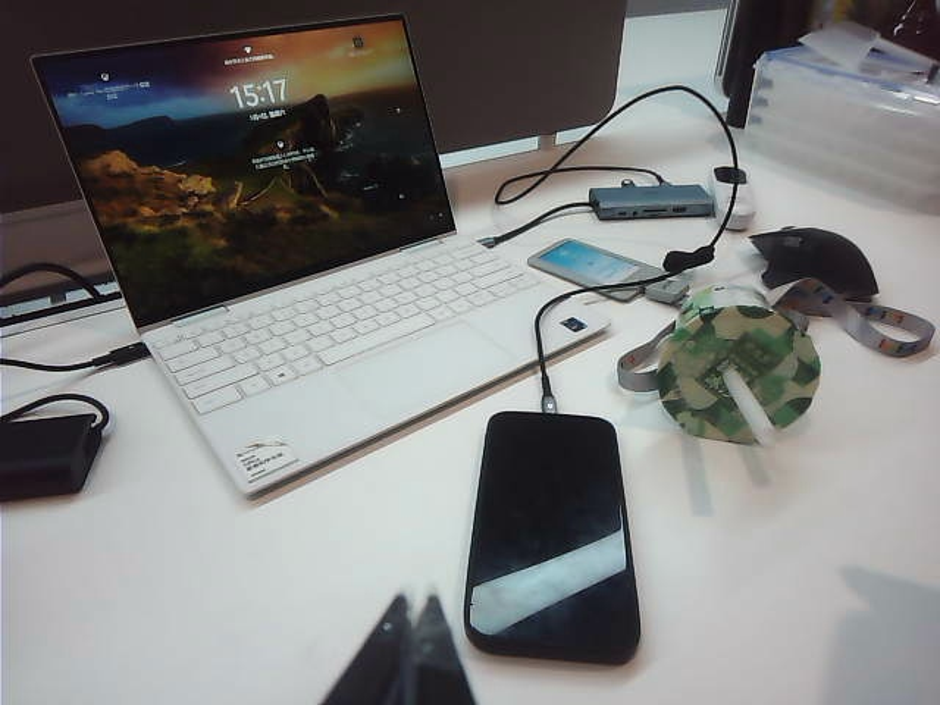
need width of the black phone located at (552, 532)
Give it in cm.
8.0 centimetres

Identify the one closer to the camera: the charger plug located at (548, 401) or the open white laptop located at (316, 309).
the charger plug

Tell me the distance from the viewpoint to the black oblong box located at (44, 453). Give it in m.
0.380 metres

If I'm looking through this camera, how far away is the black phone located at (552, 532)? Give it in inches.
13.7 inches

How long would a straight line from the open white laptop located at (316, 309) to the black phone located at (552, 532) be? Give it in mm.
283 millimetres

